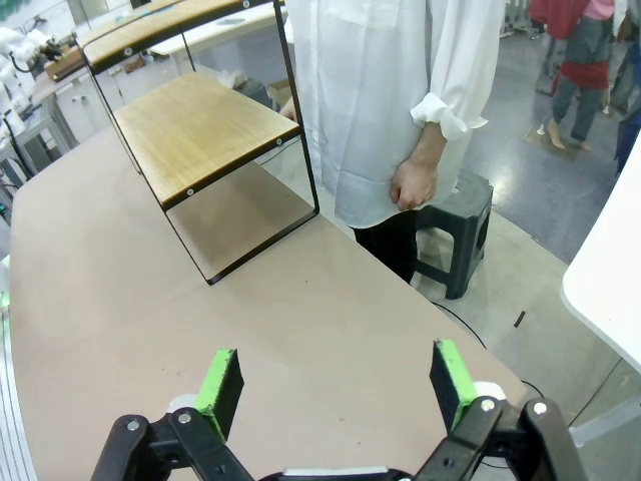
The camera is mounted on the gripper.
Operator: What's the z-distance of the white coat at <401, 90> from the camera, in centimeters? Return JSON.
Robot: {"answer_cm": 54.7}
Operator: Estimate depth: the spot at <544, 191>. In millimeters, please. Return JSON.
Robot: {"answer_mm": 1630}
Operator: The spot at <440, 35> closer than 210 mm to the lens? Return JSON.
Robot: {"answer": false}
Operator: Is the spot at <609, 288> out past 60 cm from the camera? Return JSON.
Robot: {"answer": false}
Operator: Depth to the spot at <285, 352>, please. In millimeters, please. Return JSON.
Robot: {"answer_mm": 428}
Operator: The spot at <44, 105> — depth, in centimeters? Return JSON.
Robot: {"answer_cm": 178.9}
